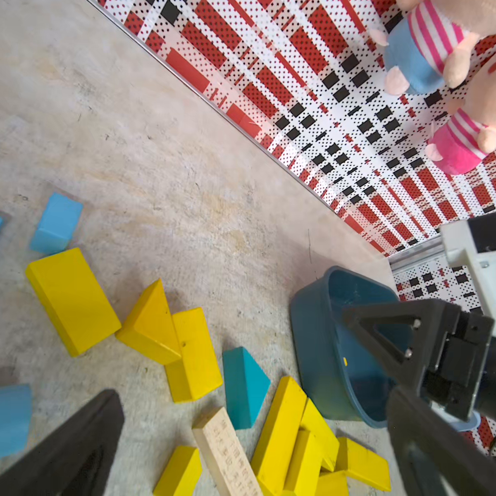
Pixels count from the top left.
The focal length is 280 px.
(1) If I want a cropped picture showing the chunky yellow block at (71,295) without the yellow brick at (192,374), should I cut from the left or right side?
Solution: Right
(2) Seen from the camera, which direction should I sweep my arm to get from the yellow brick at (192,374) over to the chunky yellow block at (71,295): right or left?
Solution: Left
(3) Scanning upward from the bottom edge of the image, which of the light-blue block at (247,383) or the chunky yellow block at (71,295) do you hit first?
Solution: The light-blue block
